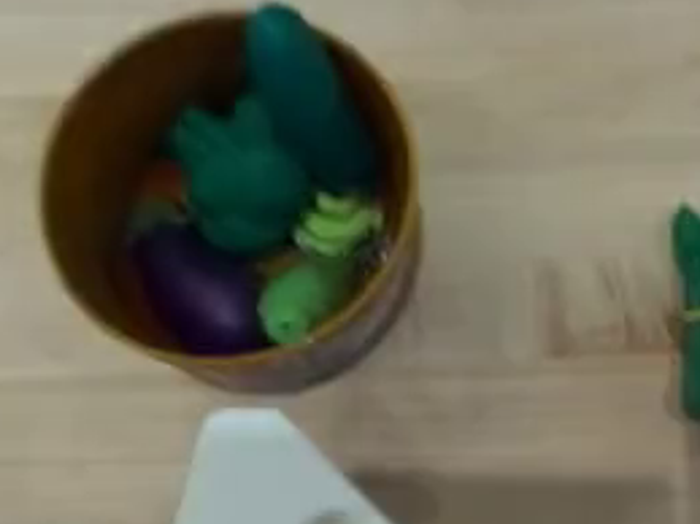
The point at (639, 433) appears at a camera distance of 41.9 cm.
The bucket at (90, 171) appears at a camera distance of 40.9 cm.
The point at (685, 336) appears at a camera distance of 41.9 cm.
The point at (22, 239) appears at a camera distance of 47.7 cm.
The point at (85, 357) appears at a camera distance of 45.4 cm.
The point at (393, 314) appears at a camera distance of 41.9 cm.
